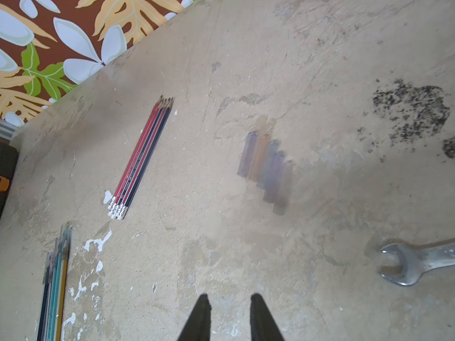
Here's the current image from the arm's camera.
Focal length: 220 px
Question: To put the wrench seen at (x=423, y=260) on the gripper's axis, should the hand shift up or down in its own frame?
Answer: Down.

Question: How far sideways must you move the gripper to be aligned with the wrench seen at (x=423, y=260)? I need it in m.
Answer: 0.130 m to the right.

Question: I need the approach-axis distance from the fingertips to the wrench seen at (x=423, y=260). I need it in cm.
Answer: 4.7 cm.

